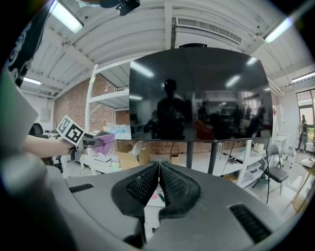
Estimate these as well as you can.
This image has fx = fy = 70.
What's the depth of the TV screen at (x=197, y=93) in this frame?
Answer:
Roughly 408 mm
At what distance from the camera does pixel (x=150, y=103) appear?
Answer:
Roughly 505 mm
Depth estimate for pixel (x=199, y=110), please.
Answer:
Roughly 418 mm
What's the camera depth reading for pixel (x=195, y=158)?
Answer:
Roughly 1047 mm
